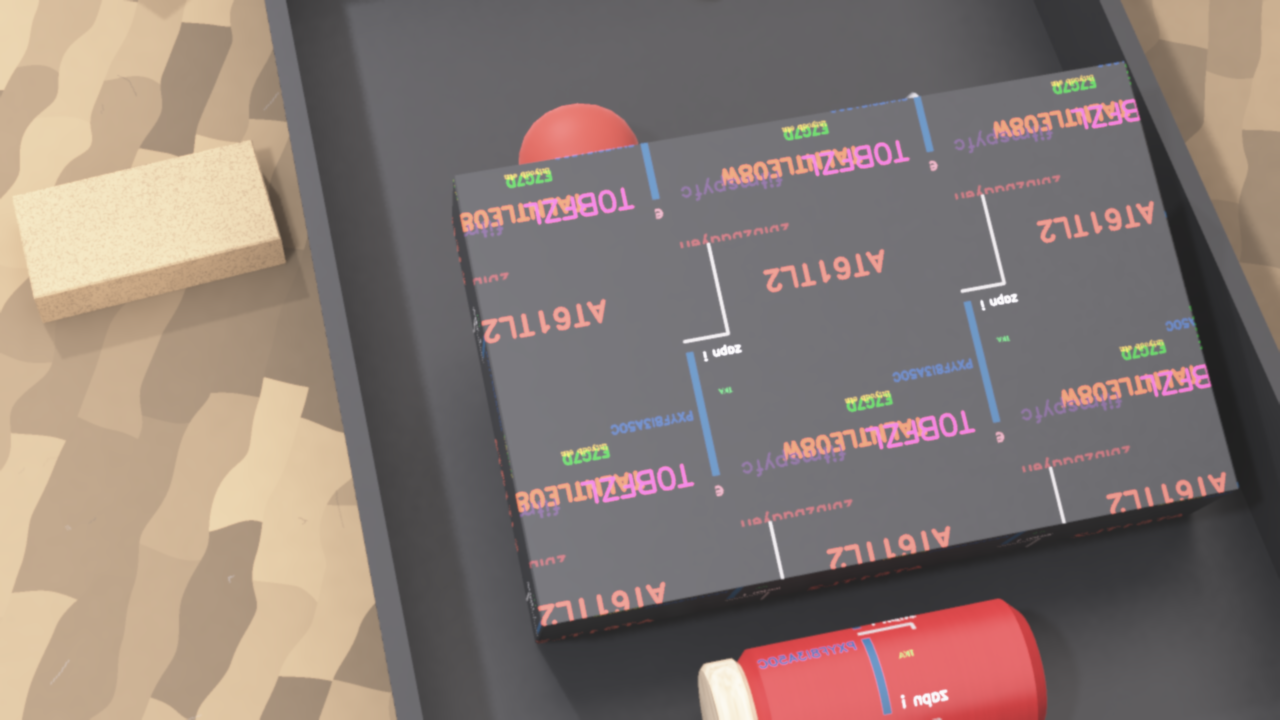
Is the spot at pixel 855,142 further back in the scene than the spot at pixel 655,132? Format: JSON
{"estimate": false}
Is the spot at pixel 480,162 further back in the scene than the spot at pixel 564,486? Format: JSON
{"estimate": true}
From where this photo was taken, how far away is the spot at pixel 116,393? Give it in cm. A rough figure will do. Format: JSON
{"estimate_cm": 107}
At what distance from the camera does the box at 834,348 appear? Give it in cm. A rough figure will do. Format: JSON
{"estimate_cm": 98}
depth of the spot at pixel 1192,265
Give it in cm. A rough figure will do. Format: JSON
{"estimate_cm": 106}
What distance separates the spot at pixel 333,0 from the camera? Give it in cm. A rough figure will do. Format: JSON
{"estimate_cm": 120}
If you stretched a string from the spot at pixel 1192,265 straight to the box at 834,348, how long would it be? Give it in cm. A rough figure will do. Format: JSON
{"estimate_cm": 19}
